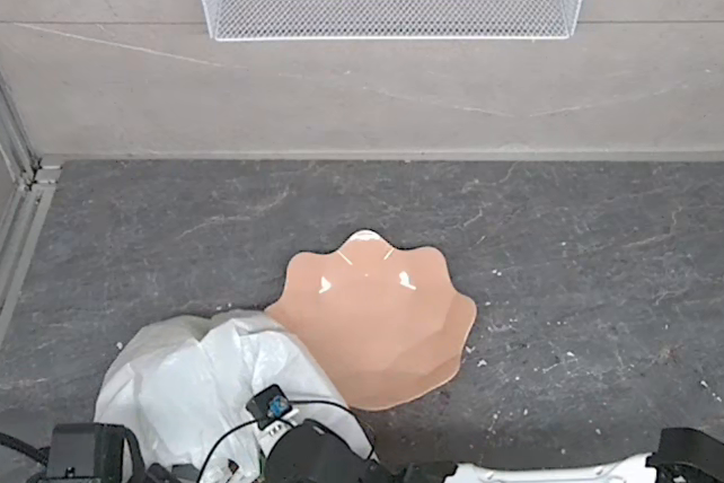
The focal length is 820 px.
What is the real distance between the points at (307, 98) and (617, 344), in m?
0.542
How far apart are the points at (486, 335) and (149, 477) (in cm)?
45.1
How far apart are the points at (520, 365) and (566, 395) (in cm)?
6.6
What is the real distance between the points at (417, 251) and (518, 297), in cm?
15.1
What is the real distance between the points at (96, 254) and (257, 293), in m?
0.237
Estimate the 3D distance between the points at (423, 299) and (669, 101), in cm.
48.2
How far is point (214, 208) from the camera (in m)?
1.169
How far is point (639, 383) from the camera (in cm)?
99.9
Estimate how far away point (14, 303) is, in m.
1.079
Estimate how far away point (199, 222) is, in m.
1.159
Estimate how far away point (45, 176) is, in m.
1.245
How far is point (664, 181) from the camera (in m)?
1.212
